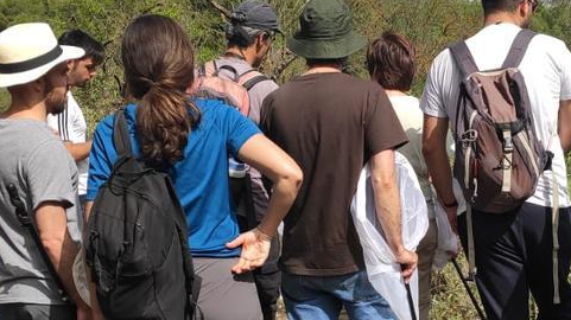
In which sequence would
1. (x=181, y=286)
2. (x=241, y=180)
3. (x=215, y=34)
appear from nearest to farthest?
(x=181, y=286)
(x=241, y=180)
(x=215, y=34)

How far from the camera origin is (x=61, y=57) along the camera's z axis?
3.33m

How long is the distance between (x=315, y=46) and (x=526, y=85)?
89 cm

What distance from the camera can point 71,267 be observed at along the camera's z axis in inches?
126

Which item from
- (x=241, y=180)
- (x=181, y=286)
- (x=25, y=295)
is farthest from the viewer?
(x=241, y=180)

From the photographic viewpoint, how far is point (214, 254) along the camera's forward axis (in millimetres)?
2977

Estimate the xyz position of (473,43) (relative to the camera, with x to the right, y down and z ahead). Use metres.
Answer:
(0.81, -0.51, 3.71)

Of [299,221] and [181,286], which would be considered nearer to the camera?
[181,286]

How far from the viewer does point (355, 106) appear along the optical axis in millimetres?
3276

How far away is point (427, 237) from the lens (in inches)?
161

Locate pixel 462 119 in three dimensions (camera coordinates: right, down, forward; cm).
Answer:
(74, -17, 362)

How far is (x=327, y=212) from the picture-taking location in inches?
130

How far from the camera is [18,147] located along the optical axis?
126 inches

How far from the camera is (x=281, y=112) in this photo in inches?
132

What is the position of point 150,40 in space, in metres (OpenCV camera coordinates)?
(-0.42, -0.37, 2.87)

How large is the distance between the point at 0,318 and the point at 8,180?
555 mm

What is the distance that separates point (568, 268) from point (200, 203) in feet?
5.44

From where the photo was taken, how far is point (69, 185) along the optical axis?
3.23 metres

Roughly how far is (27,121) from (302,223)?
1035 millimetres

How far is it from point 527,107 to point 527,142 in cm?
15

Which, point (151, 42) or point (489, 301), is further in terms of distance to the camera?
point (489, 301)

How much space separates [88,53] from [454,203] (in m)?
2.02

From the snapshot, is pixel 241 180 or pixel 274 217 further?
pixel 241 180
